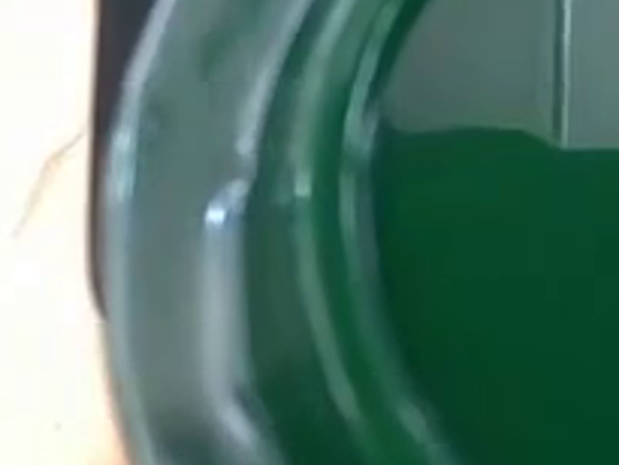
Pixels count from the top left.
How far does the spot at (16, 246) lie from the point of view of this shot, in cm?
It's roughly 26 centimetres from the lens.
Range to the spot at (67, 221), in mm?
Close to 267 millimetres.
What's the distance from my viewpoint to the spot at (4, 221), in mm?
271 millimetres or so.
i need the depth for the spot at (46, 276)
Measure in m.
The camera is 0.25 metres from the spot at (46, 276).
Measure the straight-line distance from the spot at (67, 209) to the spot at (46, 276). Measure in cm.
Looks like 2 centimetres.
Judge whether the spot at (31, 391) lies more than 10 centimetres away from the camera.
yes
